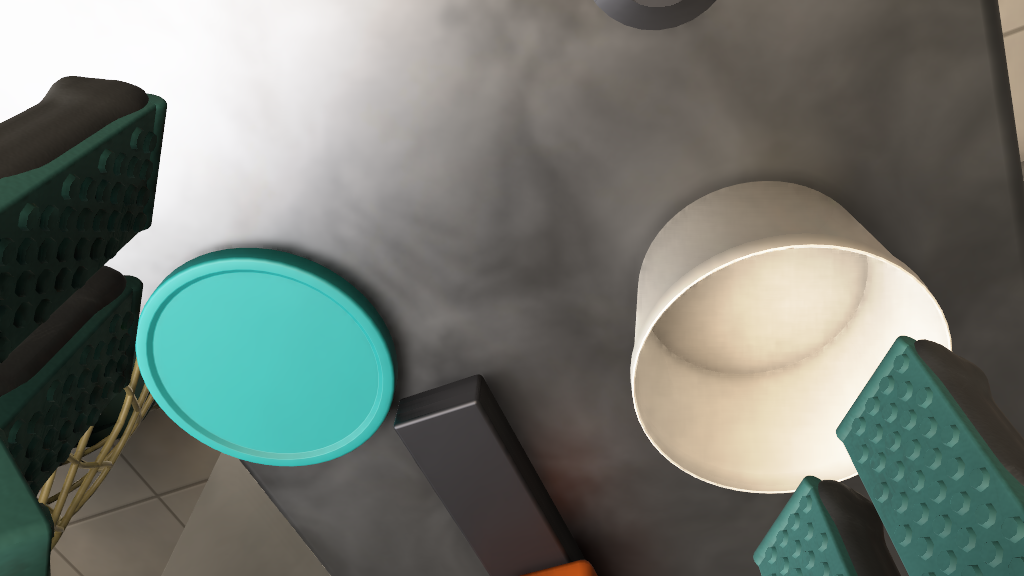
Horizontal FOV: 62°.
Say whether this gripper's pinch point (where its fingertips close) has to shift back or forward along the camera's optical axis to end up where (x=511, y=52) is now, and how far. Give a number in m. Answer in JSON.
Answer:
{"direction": "forward", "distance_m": 0.153}

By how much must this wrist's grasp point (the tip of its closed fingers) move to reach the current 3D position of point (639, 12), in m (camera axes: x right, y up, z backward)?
(0.043, 0.099, -0.136)

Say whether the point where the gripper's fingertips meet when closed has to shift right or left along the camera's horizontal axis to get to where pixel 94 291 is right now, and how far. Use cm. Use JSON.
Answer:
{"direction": "left", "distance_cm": 5.8}

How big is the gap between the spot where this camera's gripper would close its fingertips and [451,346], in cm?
22.0

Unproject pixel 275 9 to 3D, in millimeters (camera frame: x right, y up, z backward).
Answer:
(-79, 93, -284)

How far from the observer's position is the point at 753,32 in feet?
0.923

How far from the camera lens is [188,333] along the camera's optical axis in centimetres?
34.8

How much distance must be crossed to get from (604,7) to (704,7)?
0.105ft

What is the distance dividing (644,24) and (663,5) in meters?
0.011

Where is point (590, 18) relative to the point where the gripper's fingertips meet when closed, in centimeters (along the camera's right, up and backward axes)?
(2.8, 10.0, -14.6)

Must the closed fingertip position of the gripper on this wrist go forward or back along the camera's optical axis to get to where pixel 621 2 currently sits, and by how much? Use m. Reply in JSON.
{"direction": "forward", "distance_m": 0.135}

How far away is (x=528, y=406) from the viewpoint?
14.53 inches

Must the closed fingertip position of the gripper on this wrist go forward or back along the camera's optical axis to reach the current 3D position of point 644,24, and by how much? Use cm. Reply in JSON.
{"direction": "forward", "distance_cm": 13.9}

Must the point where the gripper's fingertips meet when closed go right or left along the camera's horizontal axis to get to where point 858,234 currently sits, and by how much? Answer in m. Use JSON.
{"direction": "right", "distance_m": 0.112}

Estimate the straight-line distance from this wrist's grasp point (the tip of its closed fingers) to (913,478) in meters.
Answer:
0.062

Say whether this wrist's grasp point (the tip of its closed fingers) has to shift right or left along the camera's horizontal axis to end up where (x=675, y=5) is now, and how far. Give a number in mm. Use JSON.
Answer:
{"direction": "right", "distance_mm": 54}

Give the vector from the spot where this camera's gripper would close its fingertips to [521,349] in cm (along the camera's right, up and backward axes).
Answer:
(0.6, -1.5, -21.8)

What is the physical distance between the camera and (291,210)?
0.324m

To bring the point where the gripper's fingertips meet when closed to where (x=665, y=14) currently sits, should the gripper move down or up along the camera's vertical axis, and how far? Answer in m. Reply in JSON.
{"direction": "up", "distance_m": 0.099}
